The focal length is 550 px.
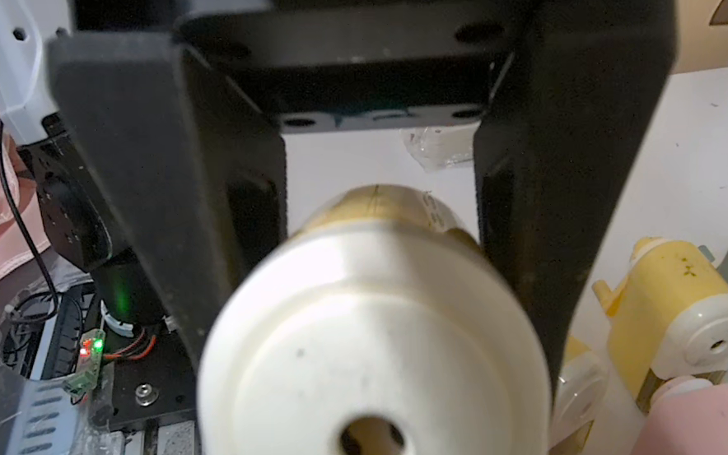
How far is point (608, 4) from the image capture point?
7.6cm

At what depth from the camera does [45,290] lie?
1.438 ft

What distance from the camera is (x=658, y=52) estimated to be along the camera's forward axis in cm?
7.6

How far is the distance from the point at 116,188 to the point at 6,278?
43.9 cm

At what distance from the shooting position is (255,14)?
7.8cm

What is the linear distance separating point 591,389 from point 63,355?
343mm

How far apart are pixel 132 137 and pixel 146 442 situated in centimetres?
29.6

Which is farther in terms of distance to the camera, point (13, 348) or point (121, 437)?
point (13, 348)

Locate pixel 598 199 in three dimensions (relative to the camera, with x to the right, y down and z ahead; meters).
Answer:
(0.037, -0.004, 0.086)

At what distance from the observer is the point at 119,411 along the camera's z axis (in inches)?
13.33

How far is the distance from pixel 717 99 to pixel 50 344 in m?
0.711

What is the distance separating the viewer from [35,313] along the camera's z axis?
1.374 feet

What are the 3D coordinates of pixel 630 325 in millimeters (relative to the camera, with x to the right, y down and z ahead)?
(169, 58, 337)

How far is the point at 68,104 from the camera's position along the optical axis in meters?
0.085

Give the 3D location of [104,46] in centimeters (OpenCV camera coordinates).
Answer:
(-3.6, -2.3, 8.3)

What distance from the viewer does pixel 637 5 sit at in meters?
0.076

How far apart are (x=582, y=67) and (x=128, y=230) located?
7.3 centimetres

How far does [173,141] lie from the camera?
0.086 meters

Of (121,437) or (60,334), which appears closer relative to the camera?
(121,437)

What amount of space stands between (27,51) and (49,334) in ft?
0.633
